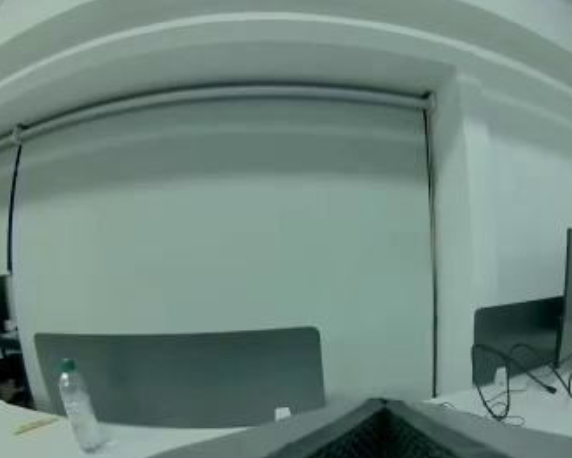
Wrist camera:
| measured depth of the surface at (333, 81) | 916 mm |
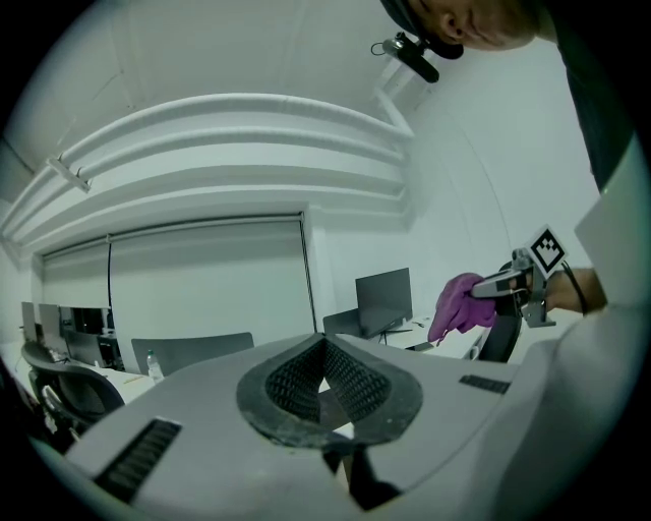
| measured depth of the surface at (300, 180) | 1099 mm |
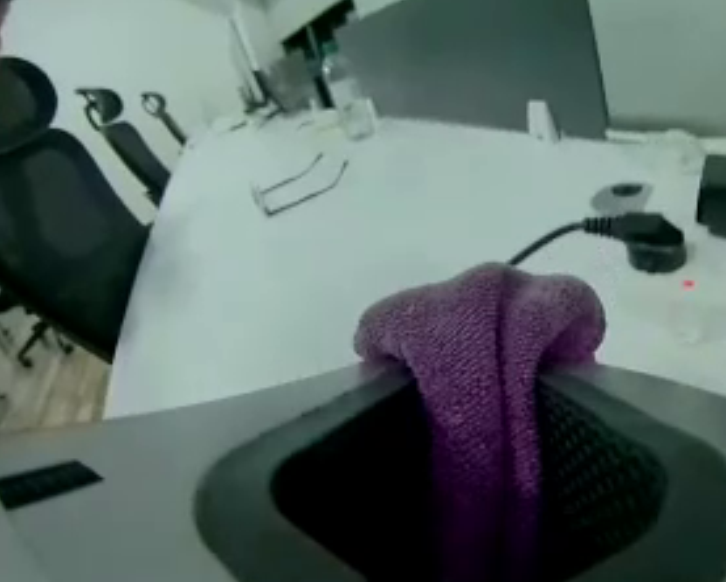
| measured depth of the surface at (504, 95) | 492 mm |
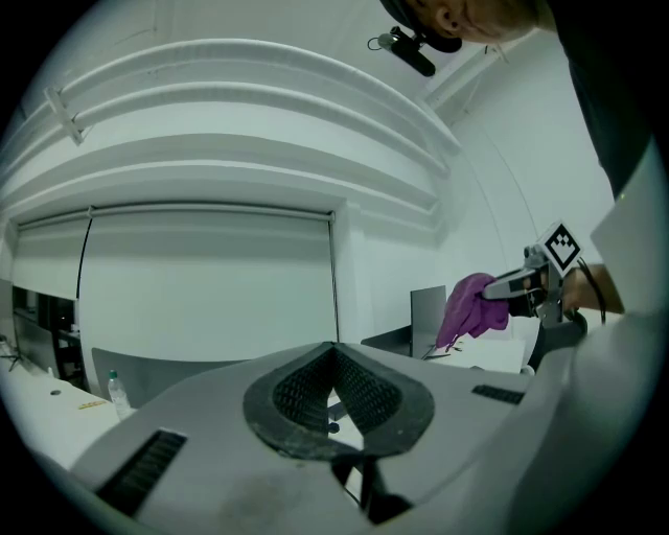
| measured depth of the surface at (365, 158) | 941 mm |
